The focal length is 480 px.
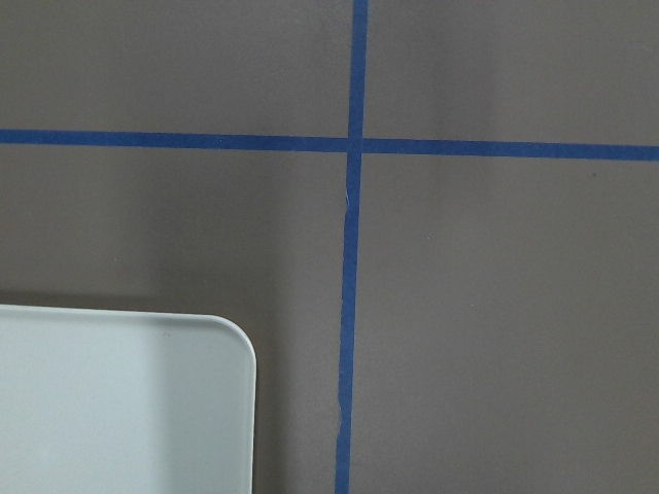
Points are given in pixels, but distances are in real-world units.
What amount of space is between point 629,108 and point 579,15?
0.072 m

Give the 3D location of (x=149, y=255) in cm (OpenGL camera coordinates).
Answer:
(-12.8, -0.7, -33.8)

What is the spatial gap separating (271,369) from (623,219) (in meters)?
0.269

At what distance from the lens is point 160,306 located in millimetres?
340

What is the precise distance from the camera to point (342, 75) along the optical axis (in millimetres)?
327

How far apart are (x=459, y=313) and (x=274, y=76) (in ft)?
0.689

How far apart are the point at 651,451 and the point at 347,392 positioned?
8.76 inches

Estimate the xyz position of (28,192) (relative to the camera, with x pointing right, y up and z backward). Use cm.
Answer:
(-21.4, 3.7, -33.7)

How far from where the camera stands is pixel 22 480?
347 mm

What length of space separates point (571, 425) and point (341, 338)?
0.177 metres

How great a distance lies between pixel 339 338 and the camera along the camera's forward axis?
0.339 metres

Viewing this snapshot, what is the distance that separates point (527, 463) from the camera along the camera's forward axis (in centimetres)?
34.2

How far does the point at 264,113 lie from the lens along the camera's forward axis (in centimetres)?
33.0

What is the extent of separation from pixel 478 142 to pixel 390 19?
0.103m

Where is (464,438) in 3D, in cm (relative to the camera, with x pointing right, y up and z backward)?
(9.7, -14.0, -34.2)

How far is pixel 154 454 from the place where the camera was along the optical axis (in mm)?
343

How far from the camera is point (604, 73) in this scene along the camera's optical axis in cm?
32.3

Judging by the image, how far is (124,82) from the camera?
330 millimetres
